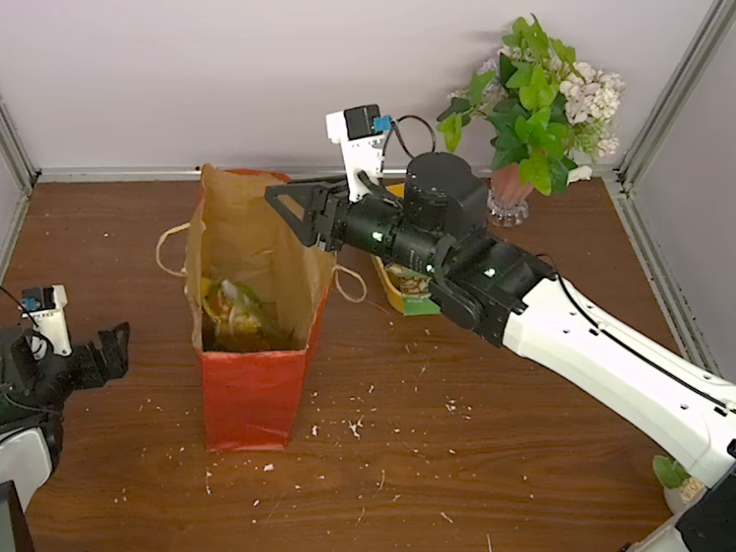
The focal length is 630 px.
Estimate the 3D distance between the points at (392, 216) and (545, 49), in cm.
49.2
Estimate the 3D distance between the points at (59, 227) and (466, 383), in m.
0.758
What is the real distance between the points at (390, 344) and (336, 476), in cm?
22.8
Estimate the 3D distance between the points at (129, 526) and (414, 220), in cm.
58.2
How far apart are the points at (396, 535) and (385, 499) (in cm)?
4.6
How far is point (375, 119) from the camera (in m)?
0.615
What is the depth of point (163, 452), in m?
0.895
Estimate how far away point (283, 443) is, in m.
0.883
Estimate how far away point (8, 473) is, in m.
0.535
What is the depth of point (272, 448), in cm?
89.0
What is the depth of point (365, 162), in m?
0.624
